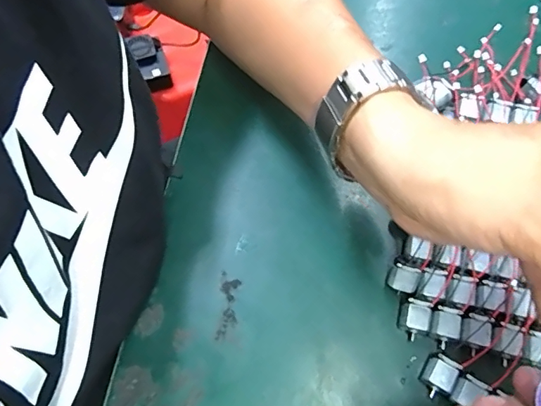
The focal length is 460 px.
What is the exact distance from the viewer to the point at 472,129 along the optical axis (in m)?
0.199

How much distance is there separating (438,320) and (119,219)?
215 millimetres

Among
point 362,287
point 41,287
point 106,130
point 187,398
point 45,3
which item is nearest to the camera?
point 45,3

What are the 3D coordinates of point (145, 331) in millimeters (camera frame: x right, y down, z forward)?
(-86, 88, 315)

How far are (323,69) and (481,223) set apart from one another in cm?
12.8

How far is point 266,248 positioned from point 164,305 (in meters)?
0.083

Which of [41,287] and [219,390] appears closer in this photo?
[41,287]

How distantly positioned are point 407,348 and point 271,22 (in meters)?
0.234

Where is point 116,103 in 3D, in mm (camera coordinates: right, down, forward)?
(-83, -53, 253)

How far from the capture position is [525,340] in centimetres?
29.7

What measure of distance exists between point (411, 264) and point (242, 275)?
4.61 inches

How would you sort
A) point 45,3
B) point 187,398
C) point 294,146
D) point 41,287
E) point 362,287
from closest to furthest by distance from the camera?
1. point 45,3
2. point 41,287
3. point 187,398
4. point 362,287
5. point 294,146

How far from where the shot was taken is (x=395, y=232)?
343 mm

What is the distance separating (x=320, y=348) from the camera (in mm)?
311

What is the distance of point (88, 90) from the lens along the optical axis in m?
0.238

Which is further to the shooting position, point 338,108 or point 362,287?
point 362,287

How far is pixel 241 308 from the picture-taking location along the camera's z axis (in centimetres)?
32.1

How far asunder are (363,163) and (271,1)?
5.45 inches

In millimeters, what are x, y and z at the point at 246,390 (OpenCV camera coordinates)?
(-16, 123, 300)

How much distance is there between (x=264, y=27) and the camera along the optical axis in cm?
30.7

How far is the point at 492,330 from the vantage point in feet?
0.985

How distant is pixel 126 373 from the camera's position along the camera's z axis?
30.3 cm

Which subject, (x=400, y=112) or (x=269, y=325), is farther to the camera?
(x=269, y=325)
